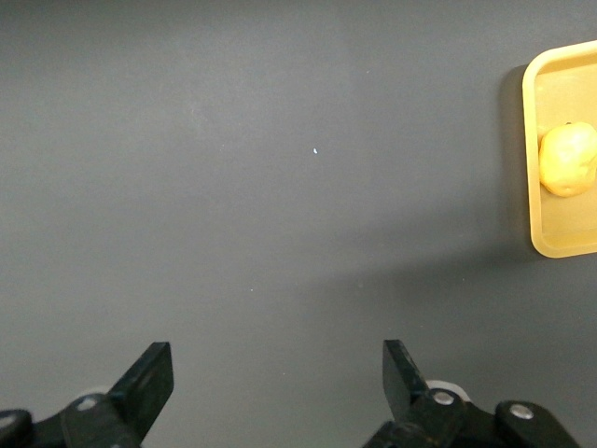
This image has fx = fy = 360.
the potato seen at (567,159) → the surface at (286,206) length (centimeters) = 36
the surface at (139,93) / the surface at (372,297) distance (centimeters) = 43
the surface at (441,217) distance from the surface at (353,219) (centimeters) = 12
